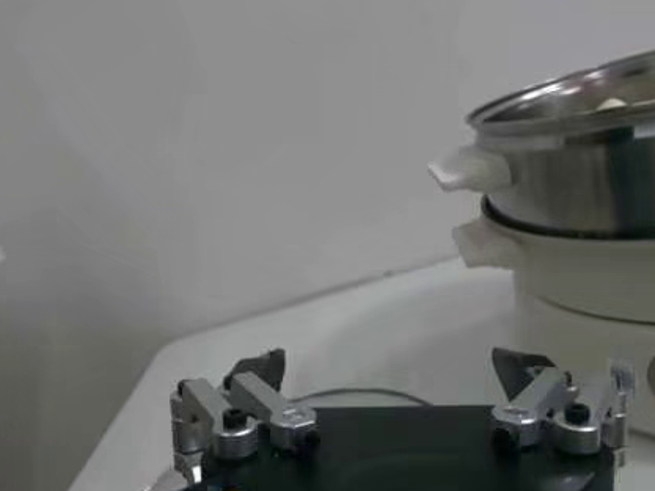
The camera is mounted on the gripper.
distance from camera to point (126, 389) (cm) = 80
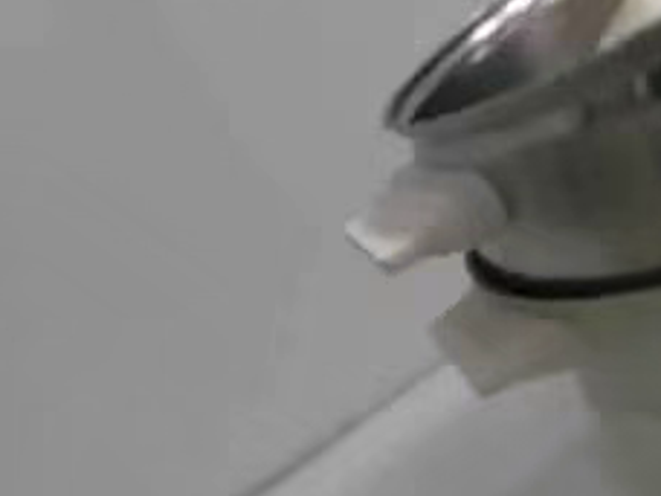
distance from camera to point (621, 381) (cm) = 33
